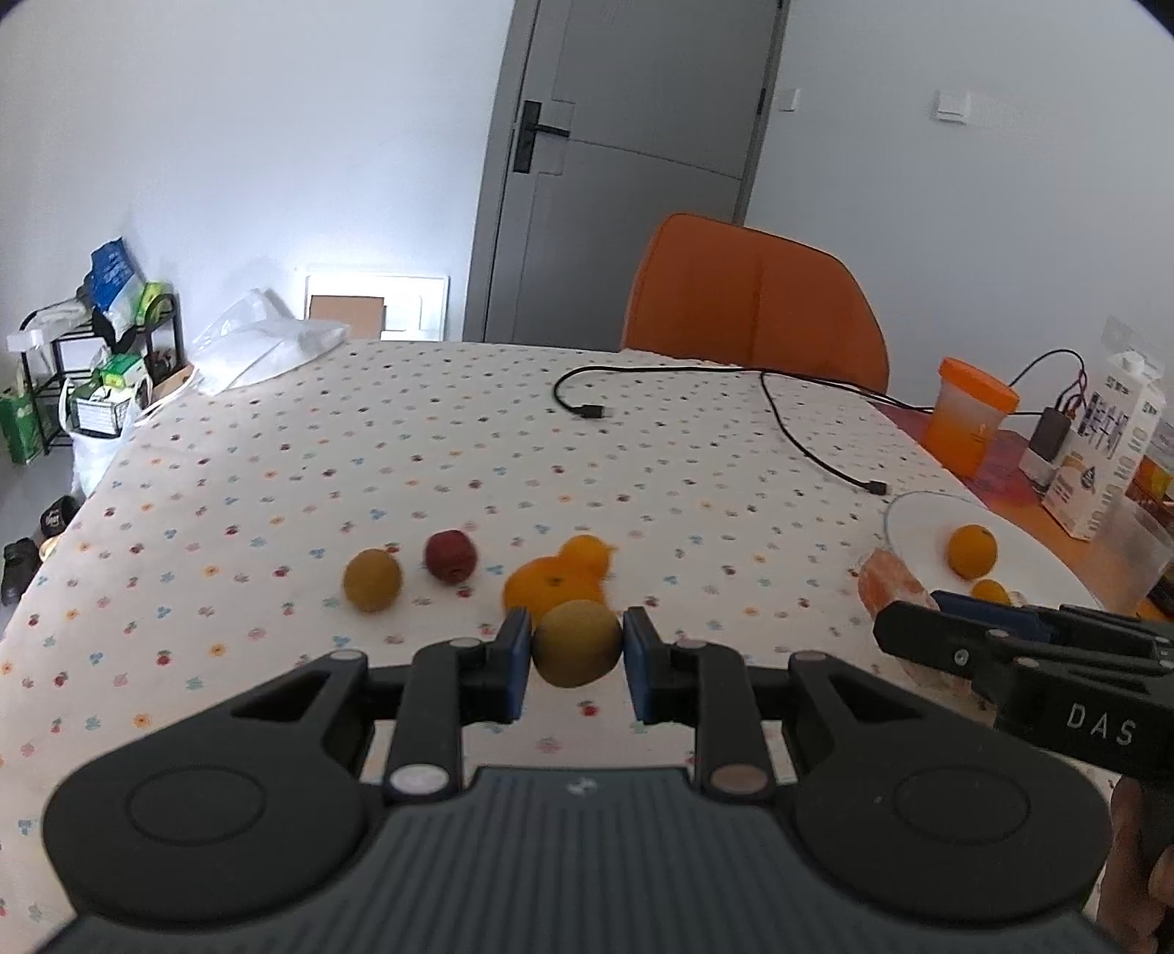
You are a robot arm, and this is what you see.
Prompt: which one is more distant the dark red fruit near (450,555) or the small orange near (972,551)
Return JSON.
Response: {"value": "small orange"}

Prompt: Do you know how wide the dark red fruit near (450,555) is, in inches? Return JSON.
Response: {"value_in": 0.9}

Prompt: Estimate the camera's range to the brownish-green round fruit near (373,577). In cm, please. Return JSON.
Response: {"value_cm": 21.5}

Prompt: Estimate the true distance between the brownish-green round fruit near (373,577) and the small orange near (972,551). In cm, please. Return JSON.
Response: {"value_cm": 35.9}

